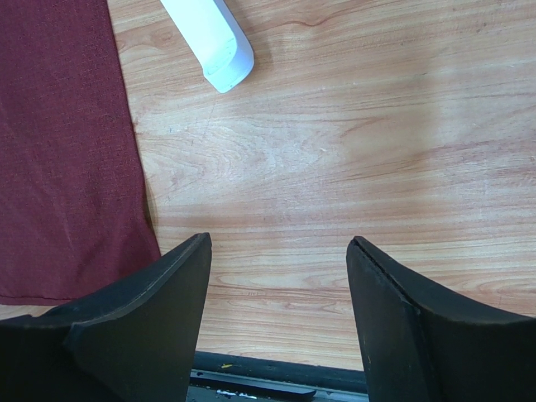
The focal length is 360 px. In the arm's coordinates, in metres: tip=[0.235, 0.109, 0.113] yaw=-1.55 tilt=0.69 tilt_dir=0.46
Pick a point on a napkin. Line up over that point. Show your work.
Napkin: at (18, 151)
Where the gripper would land: (329, 186)
Gap right in the image ≈ -0.292 m
Gap up in the image ≈ 0.014 m
Image right, in the arm's axes = (cos(yaw), sin(yaw)) = (cos(-1.55), sin(-1.55)) = (0.021, -1.000)
Image up, in the arm's axes = (-sin(yaw), cos(yaw)) = (1.000, 0.021)
Move = gap right · image right + gap up · image up = -0.292 · (0.021, -1.000) + 0.014 · (1.000, 0.021) = (0.008, 0.292) m
Goal = tip + move = (0.235, 0.109) + (0.008, 0.292) = (0.243, 0.401) m
Distance to move = √(0.008² + 0.292²) = 0.292 m
Already lined up (within 0.02 m)? 0.292 ≥ 0.02, so no
